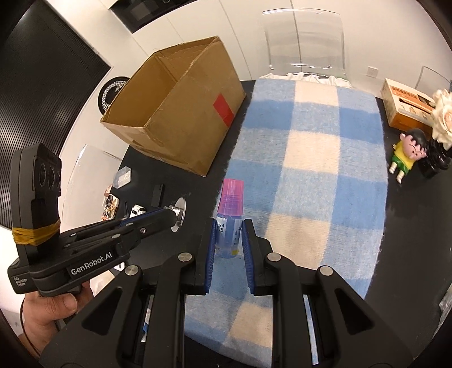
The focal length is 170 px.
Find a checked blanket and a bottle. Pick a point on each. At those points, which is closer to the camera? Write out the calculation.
Checked blanket: pixel (308, 158), depth ≈ 35.3 cm
Bottle: pixel (229, 215), depth ≈ 11.2 cm
Depths: 11.2 < 35.3
Closer to the camera: bottle
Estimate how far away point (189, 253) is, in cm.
7.9
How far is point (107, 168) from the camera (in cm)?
79.1
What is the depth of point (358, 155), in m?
0.309
